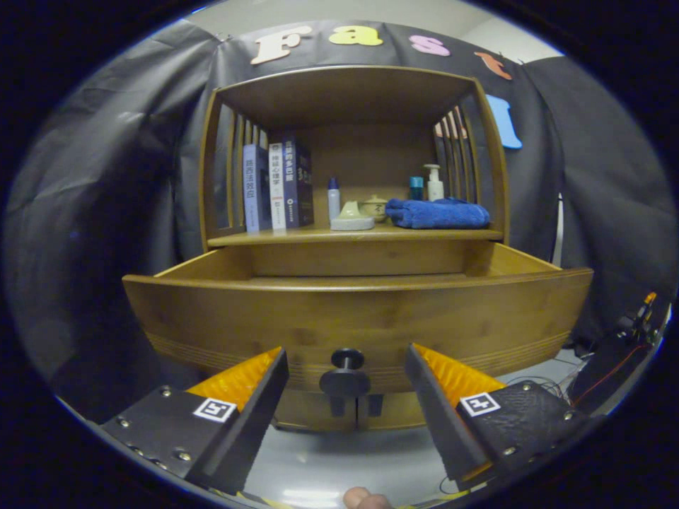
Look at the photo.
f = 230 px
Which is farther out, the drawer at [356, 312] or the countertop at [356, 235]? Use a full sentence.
Of the pair the drawer at [356, 312] and the countertop at [356, 235], the one farther out is the countertop.

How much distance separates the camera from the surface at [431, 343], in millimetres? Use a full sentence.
The surface at [431, 343] sits 157 mm from the camera.

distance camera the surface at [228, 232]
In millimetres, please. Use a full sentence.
The surface at [228, 232] has a depth from the camera of 466 mm.

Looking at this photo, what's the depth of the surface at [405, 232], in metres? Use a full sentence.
The distance from the camera to the surface at [405, 232] is 0.363 m.

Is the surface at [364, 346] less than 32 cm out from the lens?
Yep.

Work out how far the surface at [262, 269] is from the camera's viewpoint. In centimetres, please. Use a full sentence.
The surface at [262, 269] appears at a camera distance of 52.8 cm.

